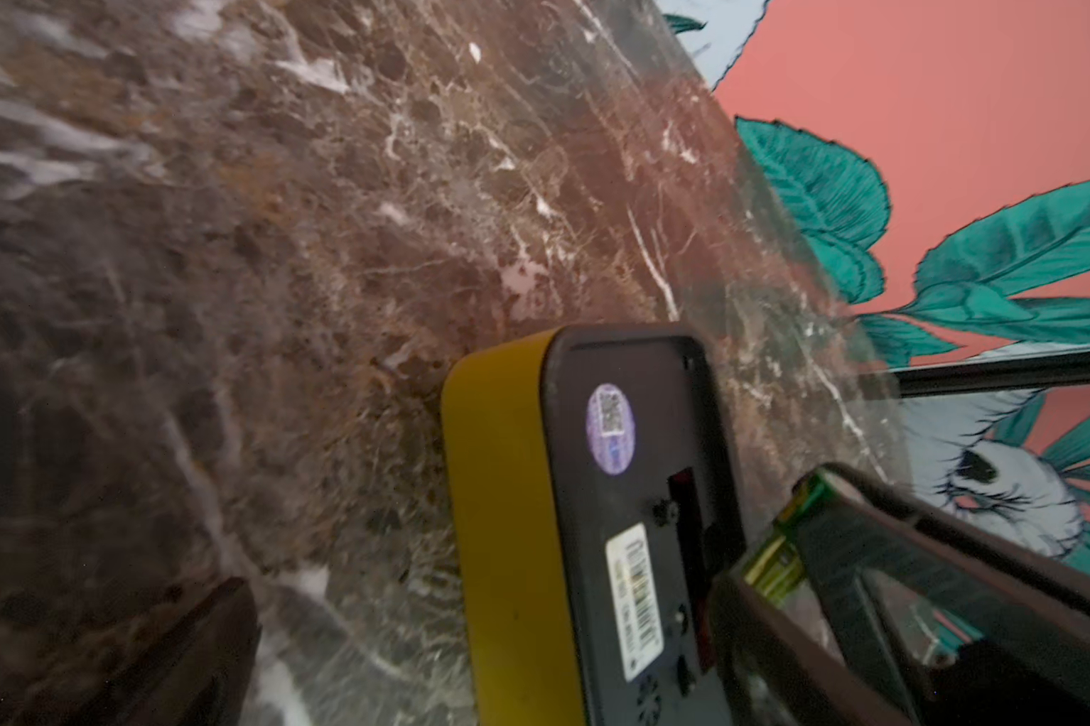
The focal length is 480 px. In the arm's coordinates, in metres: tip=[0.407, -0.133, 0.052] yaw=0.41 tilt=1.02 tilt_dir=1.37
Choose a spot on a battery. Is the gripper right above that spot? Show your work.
Battery: at (783, 543)
Where the gripper would land: (380, 577)
Error right in the picture ≈ 0.080 m
Error up in the picture ≈ 0.007 m
Picture right, in the arm's axes = (cos(yaw), sin(yaw)) = (cos(0.41), sin(0.41)) = (0.917, 0.399)
Picture up, in the arm's axes = (-sin(yaw), cos(yaw)) = (-0.399, 0.917)
Move = error right × picture right + error up × picture up = 0.080 × (0.917, 0.399) + 0.007 × (-0.399, 0.917) = (0.071, 0.038) m
Goal = tip + move = (0.407, -0.133) + (0.071, 0.038) = (0.478, -0.095) m
Length of the move = √(0.071² + 0.038²) = 0.081 m
Lined up (within 0.02 m)? 0.081 ≥ 0.02, so no
